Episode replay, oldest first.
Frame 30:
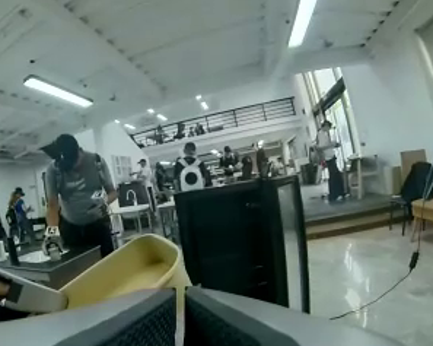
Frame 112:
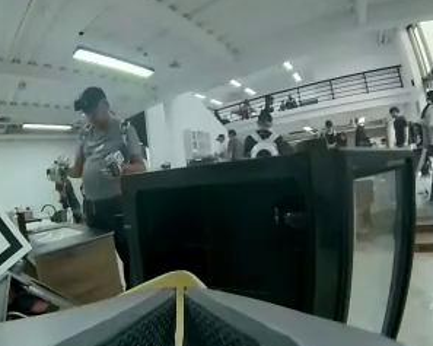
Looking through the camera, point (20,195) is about 3.72 meters away.
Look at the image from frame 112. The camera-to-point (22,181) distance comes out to 3.81 meters.
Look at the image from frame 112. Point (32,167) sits 4.02 meters from the camera.
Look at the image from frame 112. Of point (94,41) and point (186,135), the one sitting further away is point (186,135).
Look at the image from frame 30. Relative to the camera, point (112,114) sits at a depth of 4.00 meters.
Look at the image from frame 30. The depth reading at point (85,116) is 3.94 meters.
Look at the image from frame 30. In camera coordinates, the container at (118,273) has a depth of 0.24 meters.
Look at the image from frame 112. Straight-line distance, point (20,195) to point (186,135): 4.03 meters.
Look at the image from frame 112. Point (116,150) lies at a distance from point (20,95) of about 3.52 meters.
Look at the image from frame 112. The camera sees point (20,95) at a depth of 2.91 meters.
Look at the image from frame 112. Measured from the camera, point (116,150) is 1.31 meters away.
